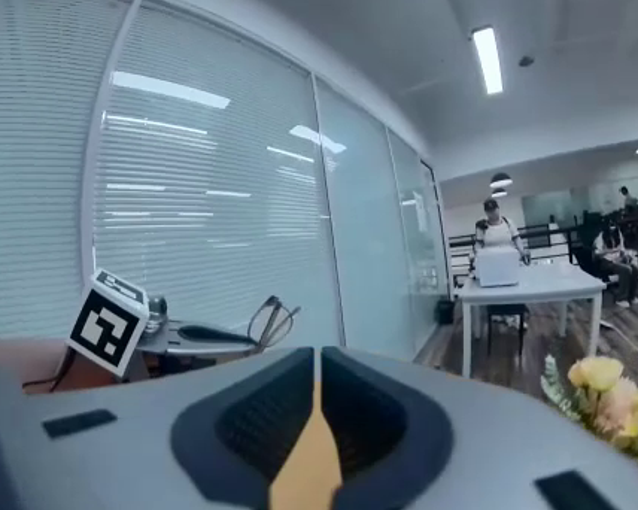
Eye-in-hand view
Which is further into the scene, the spot at x=193, y=82 or the spot at x=492, y=206? Use a full sentence.
Answer: Given the spot at x=193, y=82 and the spot at x=492, y=206, the farther one from the lens is the spot at x=492, y=206.
I need to know: is the spot at x=516, y=310 nearer the camera than the spot at x=291, y=170 is? Write 1 for yes and 0 for no.
Answer: 0
Checking: how far is the spot at x=498, y=120 from the spot at x=278, y=72 (cm)? Use a full sentence.
Answer: The distance from the spot at x=498, y=120 to the spot at x=278, y=72 is 392 cm.
Does the spot at x=278, y=72 sit beyond the 57 cm mark from the camera? Write 1 for yes and 0 for no.
Answer: 1
Depth-wise, how much farther is the spot at x=498, y=120 than the spot at x=486, y=373 (cm)? Use a full sentence.
Answer: Relative to the camera, the spot at x=498, y=120 is deeper than the spot at x=486, y=373 by 123 cm.
What is the direct line distance between the spot at x=516, y=310 and the spot at x=193, y=82 (cm)? Use a full sentence.
Answer: The real-world distance between the spot at x=516, y=310 and the spot at x=193, y=82 is approximately 284 cm.
How far is the spot at x=486, y=373 located from the spot at x=492, y=206 (cm)? Use a full sentence.
Answer: The spot at x=492, y=206 lies at a distance from the spot at x=486, y=373 of about 171 cm.
